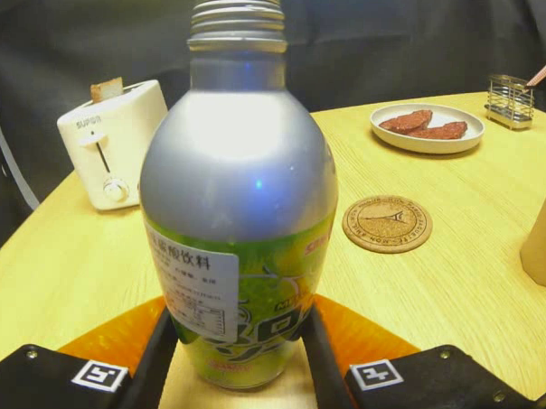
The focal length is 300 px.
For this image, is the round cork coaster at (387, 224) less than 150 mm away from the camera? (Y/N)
N.
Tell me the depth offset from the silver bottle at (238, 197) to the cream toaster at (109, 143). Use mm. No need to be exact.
The cream toaster at (109, 143) is farther by 212 mm.
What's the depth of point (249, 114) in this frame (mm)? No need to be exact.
It's about 72 mm away.
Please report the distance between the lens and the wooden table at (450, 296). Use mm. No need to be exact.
It's roughly 190 mm from the lens.
